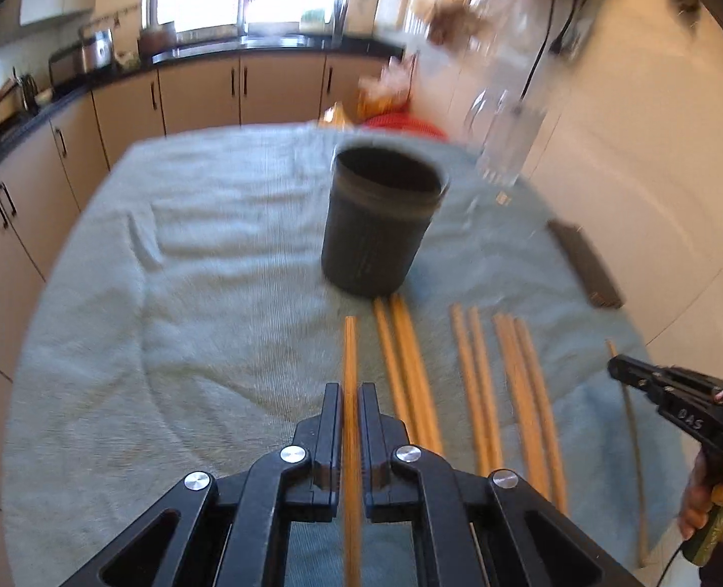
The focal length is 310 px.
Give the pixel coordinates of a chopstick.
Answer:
(350,359)

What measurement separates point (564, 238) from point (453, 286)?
25.2 cm

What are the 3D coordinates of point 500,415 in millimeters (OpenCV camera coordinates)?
(105, 89, 204)

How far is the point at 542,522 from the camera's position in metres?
0.044

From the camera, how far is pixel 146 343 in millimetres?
187

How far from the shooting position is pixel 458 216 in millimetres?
361

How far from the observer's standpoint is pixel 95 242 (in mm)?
237

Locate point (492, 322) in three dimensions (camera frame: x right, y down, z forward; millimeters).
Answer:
(117, 25, 262)

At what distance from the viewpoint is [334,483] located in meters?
0.066

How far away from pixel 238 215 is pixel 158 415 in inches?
8.18

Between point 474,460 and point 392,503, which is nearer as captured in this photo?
point 392,503

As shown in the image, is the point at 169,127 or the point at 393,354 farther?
the point at 169,127

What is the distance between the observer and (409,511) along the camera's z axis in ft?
0.200

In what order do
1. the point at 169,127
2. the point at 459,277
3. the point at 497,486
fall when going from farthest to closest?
1. the point at 169,127
2. the point at 459,277
3. the point at 497,486

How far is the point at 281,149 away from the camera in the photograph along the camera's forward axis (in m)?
0.402

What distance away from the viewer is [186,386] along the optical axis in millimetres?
176

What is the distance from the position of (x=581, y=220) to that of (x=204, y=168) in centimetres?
66.3

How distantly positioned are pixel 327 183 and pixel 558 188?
1.671 feet

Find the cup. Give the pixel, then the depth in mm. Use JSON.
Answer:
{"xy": [378, 223], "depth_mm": 194}
